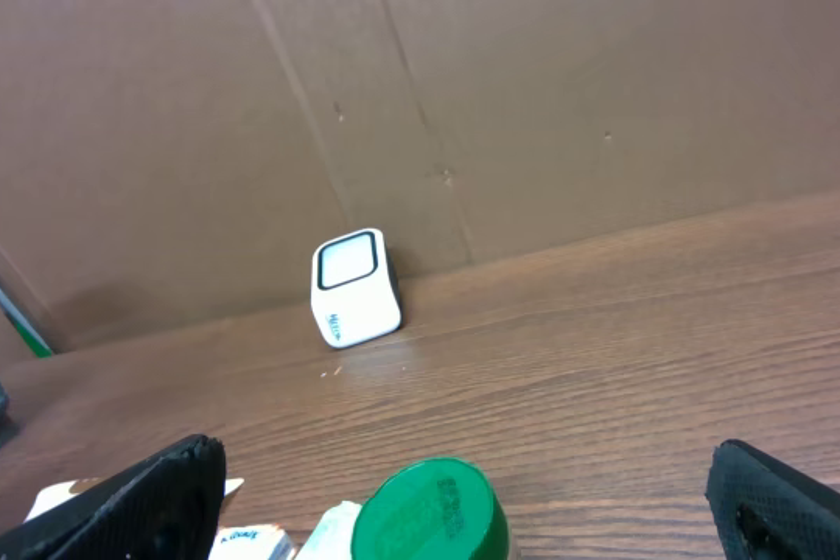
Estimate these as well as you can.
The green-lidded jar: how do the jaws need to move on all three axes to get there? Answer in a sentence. I'd say 17mm to the left, 115mm down and 83mm forward.
